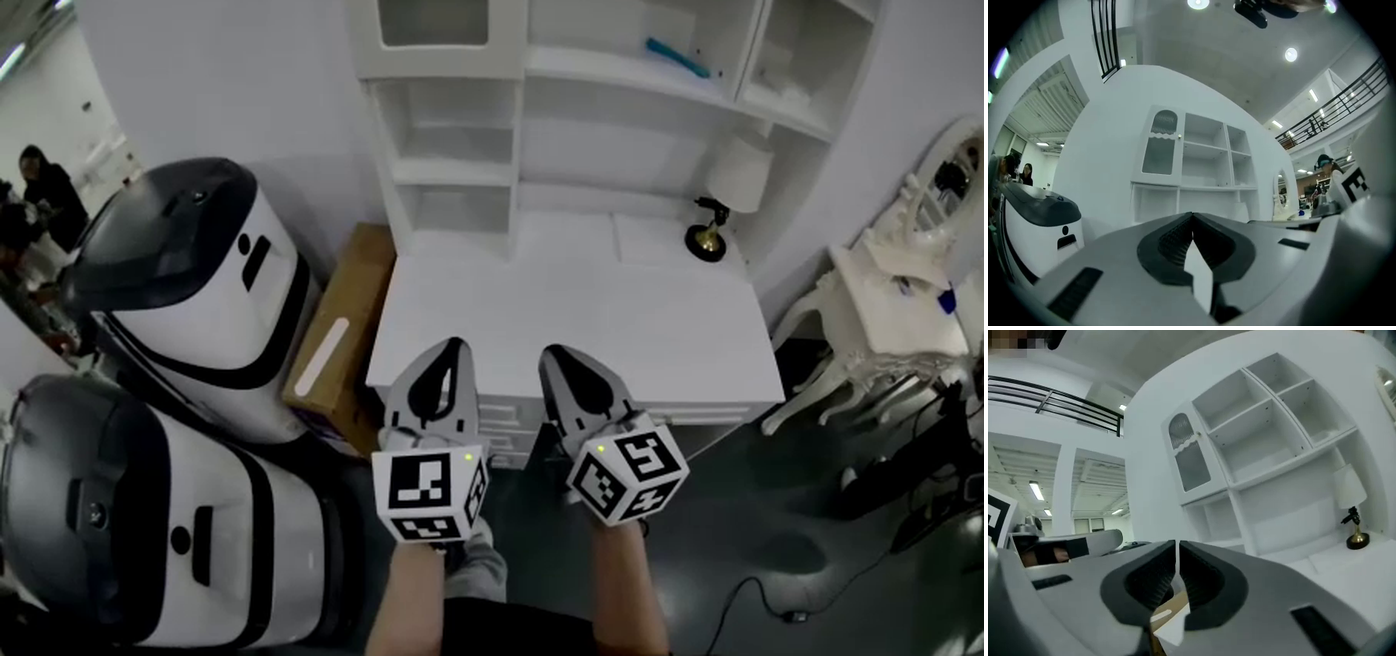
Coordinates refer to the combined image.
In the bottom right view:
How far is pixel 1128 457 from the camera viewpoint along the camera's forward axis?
1.608m

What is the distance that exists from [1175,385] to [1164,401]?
0.248 m

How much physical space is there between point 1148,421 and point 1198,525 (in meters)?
1.487

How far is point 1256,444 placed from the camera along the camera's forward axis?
67.2cm

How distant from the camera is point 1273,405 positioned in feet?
1.438

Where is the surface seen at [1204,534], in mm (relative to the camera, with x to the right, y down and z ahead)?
(83, 267, 741)

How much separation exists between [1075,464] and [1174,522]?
2.020 metres

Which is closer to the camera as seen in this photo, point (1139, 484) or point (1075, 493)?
point (1139, 484)

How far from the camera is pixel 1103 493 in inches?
114.43

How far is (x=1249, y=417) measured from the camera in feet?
1.738

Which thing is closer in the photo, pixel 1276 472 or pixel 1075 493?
pixel 1276 472

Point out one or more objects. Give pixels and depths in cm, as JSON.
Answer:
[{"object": "door", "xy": [1188, 458], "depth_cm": 64.9}]

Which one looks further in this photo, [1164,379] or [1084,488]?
[1084,488]

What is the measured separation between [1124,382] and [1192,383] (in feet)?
10.184

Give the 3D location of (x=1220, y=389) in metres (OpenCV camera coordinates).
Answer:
(0.208, -0.662, 0.606)

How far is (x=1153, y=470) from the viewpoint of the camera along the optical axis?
1.218m

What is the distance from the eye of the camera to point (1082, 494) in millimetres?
2464

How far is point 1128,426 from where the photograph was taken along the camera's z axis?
1731mm
